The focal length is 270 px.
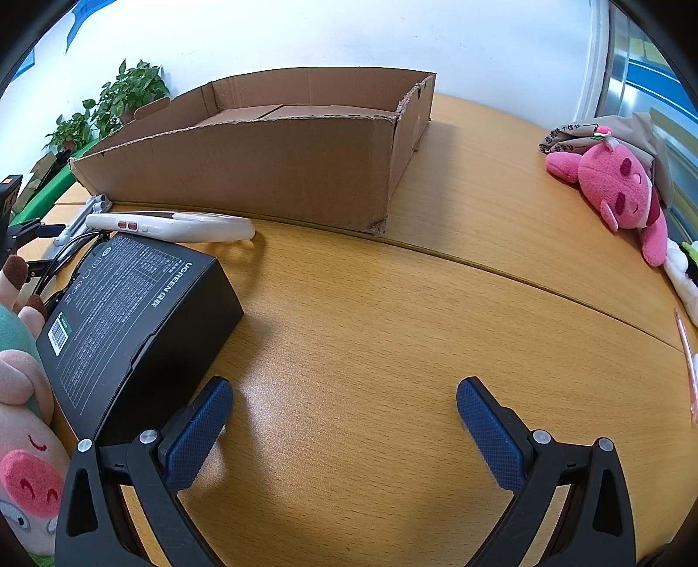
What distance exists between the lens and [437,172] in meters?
0.231

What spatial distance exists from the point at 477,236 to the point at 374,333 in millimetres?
112

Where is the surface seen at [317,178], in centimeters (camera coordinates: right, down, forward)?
(-1.7, -7.3, 14.6)

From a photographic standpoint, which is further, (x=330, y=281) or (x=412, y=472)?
(x=330, y=281)

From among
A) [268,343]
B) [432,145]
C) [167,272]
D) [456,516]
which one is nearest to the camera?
[456,516]

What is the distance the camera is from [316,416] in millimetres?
111

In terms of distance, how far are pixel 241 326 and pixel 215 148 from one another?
11.9cm

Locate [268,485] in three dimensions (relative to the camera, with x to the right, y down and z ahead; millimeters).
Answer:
(-34, 80, 92)

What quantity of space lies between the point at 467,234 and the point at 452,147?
7.25 inches

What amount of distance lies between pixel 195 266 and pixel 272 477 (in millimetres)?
99

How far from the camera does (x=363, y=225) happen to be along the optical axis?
16.9 centimetres

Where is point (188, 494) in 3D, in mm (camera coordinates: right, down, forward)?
(-75, 92, 84)

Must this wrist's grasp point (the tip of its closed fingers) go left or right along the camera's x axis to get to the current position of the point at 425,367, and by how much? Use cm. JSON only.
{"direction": "right", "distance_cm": 3.7}

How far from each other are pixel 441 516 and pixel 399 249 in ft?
0.504

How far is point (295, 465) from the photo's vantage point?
0.320ft

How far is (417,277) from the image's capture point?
15.5 centimetres

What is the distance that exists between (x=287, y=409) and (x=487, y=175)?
0.939 ft

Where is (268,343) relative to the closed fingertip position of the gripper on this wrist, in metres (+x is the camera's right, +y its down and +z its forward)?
(-0.042, -0.014, 0.004)

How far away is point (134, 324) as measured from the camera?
0.087 metres

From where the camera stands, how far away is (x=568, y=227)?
0.192 m

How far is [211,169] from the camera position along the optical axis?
157mm

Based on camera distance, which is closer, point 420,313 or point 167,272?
point 167,272

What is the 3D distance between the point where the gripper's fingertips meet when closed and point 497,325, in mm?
89

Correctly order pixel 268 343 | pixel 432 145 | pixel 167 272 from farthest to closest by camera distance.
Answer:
pixel 432 145, pixel 268 343, pixel 167 272

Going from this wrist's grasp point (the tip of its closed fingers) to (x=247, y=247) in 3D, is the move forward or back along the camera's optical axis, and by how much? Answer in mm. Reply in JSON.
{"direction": "forward", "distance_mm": 45}

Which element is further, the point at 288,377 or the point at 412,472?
the point at 288,377

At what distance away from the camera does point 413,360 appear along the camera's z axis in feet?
0.410
